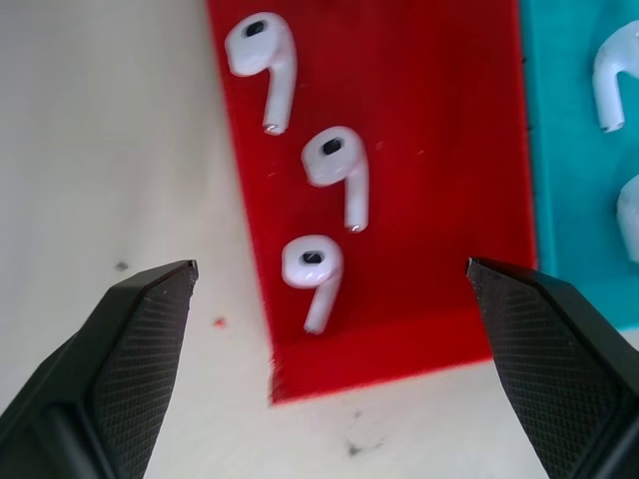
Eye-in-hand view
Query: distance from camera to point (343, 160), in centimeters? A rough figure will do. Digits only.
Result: 13
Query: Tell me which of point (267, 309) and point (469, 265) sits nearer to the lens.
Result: point (469, 265)
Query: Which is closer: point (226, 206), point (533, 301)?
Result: point (533, 301)
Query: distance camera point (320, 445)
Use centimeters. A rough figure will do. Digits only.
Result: 15
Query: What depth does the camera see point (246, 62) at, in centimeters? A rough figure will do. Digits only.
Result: 13
